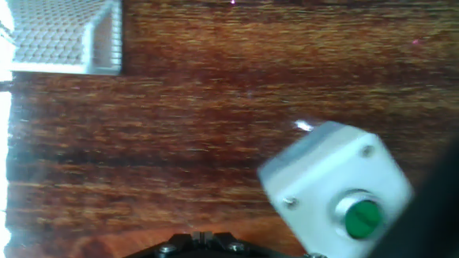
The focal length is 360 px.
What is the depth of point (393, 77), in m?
0.27
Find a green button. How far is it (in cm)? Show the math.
Pixel: (363, 217)
Edge pixels: (363, 201), (363, 238)
Apparent span = 238 - 201 = 37 px
True span ≈ 2.2 cm
Depth = focal length * true span / apparent span = 360 * 2.2 / 37 = 21.4 cm
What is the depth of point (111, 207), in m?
0.29
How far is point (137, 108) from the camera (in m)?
0.28
